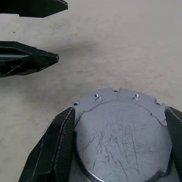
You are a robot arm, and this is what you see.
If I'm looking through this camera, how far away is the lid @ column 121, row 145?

Close to 0.093 m.

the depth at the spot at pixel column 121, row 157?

It's 0.088 m away.

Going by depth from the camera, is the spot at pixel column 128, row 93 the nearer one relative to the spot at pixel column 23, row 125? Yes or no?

Yes

